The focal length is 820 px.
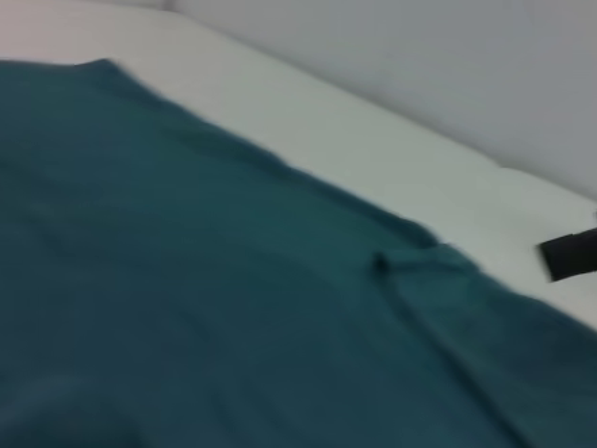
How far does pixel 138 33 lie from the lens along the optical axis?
1023 millimetres

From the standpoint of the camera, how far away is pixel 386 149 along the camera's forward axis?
82.7cm

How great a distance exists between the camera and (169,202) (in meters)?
0.530

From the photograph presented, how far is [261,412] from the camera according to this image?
1.128 feet

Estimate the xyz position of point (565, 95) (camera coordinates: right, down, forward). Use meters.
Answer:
(0.287, -0.139, 0.886)

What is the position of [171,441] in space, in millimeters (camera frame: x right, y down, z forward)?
(-47, 81, 310)

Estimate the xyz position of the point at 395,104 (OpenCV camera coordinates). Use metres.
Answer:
(0.121, -0.148, 1.018)

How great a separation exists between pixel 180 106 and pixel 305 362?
1.327ft

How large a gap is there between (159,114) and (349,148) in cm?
19.1

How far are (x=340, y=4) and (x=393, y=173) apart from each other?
0.382 metres

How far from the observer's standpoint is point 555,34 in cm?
88.5

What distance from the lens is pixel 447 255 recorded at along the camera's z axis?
20.99 inches

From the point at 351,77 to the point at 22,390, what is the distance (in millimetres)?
800

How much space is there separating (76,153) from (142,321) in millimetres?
219

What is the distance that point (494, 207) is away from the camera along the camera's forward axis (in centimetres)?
74.2

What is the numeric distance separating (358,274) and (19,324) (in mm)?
213

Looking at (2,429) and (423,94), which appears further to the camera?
(423,94)

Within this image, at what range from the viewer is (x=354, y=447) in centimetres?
34.0

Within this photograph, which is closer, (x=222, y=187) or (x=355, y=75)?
(x=222, y=187)

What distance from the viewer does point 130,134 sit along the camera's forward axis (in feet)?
2.092

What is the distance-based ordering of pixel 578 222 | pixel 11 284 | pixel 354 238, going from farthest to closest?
pixel 578 222 > pixel 354 238 > pixel 11 284

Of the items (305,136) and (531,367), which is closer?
(531,367)

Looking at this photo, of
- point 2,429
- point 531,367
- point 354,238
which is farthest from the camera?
point 354,238
